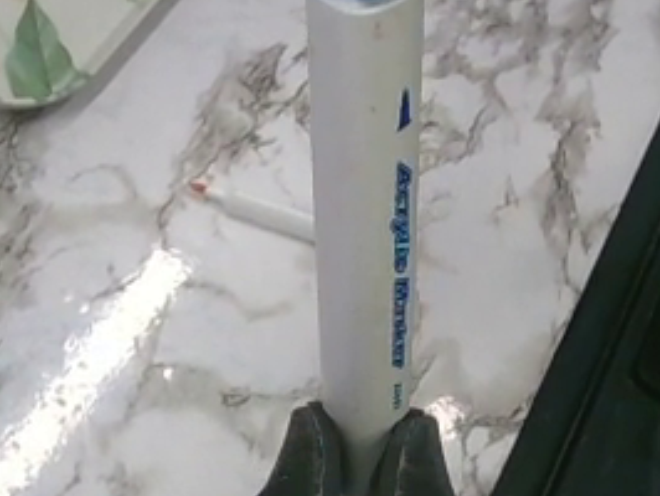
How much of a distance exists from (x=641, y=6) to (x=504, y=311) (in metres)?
0.284

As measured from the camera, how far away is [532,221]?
20.87 inches

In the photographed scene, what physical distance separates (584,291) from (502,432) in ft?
0.344

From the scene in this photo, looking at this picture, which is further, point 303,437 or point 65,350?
point 65,350

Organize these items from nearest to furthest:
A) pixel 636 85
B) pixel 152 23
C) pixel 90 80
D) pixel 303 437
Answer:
pixel 303 437
pixel 90 80
pixel 152 23
pixel 636 85

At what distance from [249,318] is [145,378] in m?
0.056

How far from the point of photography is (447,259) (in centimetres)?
49.8

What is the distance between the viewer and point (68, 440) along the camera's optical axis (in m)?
0.392

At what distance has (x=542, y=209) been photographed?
536 mm

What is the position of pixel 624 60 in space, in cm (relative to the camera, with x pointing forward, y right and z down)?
(62.4, 19.1, -12.1)

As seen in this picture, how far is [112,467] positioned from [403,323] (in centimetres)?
29.3

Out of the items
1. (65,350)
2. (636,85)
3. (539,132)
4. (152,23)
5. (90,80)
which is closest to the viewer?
(65,350)

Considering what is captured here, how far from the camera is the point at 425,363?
0.464 meters

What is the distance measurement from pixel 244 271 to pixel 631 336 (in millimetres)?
212

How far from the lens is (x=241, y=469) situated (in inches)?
16.08

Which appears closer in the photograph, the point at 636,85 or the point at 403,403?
the point at 403,403

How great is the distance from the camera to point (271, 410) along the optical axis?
16.76 inches

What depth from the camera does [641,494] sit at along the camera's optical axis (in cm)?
46.6

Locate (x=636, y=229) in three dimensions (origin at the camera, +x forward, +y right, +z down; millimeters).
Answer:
(554, 178, -11)

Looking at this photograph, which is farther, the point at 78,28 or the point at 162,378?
the point at 78,28

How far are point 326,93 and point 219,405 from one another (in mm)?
327

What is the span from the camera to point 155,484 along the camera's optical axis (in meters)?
0.394

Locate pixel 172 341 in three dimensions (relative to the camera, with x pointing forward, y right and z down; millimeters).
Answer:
(426, -67, 41)
